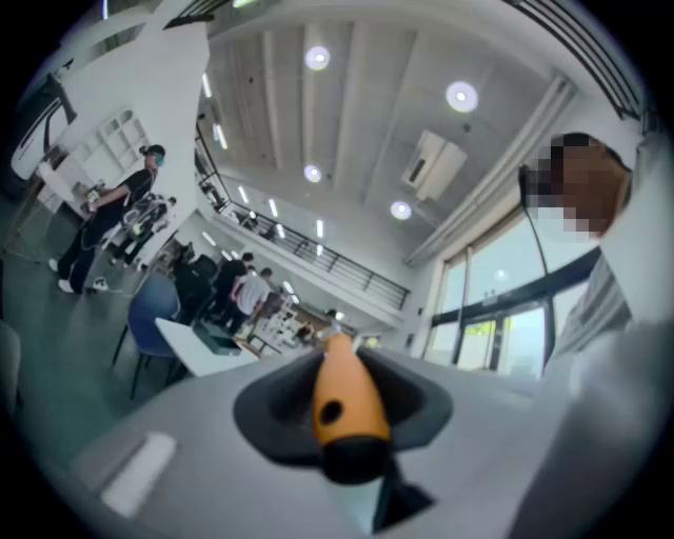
the spot at pixel (377, 290) distance from viewpoint (m) = 4.86
which farther the spot at pixel (435, 232) vs the spot at pixel (481, 281) = spot at pixel (435, 232)
the spot at pixel (205, 270)/the spot at pixel (353, 237) closer to camera = spot at pixel (205, 270)
